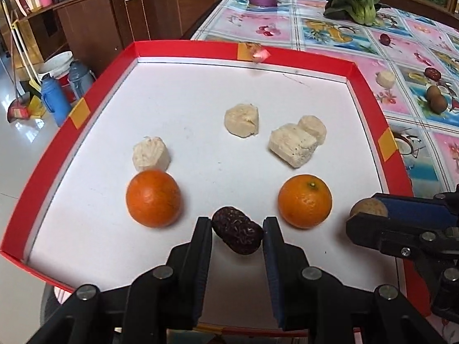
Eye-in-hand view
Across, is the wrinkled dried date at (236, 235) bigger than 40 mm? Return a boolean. false
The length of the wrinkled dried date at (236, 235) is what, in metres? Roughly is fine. My estimate is 0.03 m.
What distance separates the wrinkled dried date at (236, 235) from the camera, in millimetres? The depth is 113 mm.
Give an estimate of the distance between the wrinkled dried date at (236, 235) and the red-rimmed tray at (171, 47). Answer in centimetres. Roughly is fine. My estimate is 24 cm.
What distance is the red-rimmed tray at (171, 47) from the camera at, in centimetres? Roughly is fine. About 27 cm from the camera.
